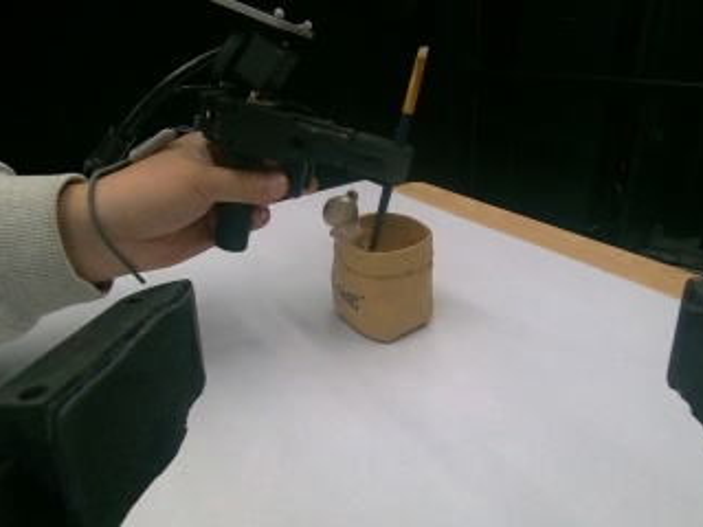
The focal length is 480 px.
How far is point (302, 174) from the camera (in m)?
0.320
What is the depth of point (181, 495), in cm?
24.9
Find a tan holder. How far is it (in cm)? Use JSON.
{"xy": [383, 277], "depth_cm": 33.8}
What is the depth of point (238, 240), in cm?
34.9
